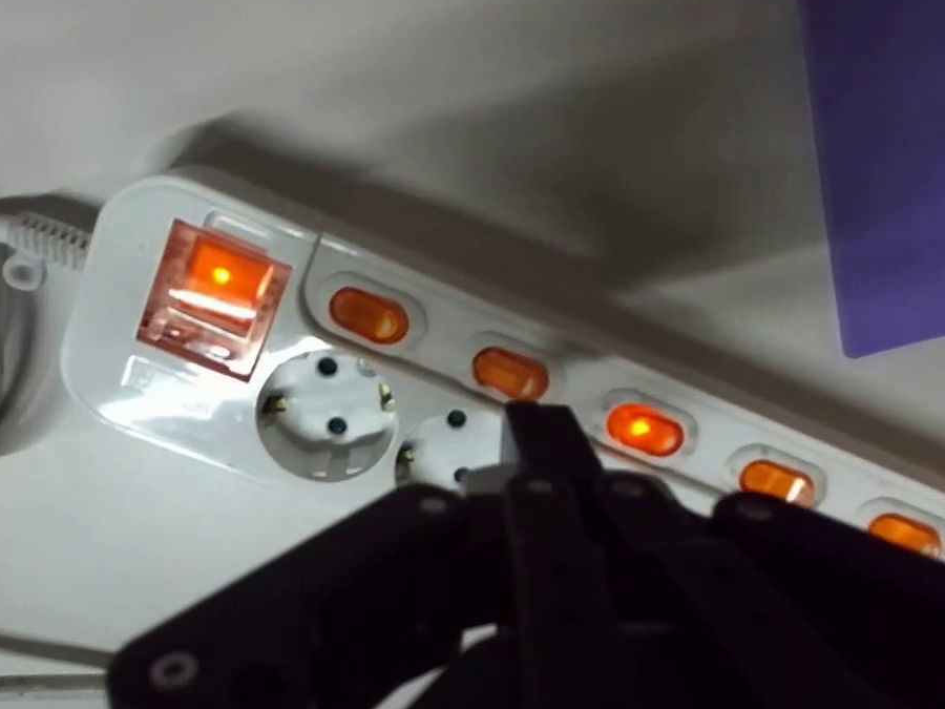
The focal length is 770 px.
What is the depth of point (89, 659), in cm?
28.7
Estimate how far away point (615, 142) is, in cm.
23.1
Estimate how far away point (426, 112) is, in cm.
22.9
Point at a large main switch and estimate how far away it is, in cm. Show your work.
Position in the image: (215, 296)
Endpoints: (190, 360), (236, 239)
Size in the image = √((236 - 190)² + (360 - 239)²) = 129 px
Real size ≈ 3.6 cm
Distance from the camera = focal length × real size / size in the image = 770 × 3.6 / 129 = 21.5 cm
